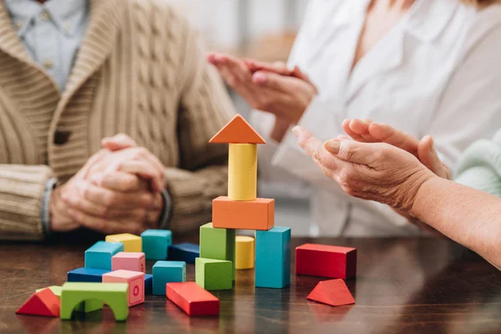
In reality, the blue cube block located at x=273, y=258 is 0.035 meters wide.
The 3D distance between the blue cube block located at x=273, y=258 and the red cube block located at x=326, y=260 comes to 0.076 meters.
In the real scene, the wooden building block located at x=95, y=294 and the orange rectangular block located at x=243, y=214 are separated by 0.182 meters, point to point.
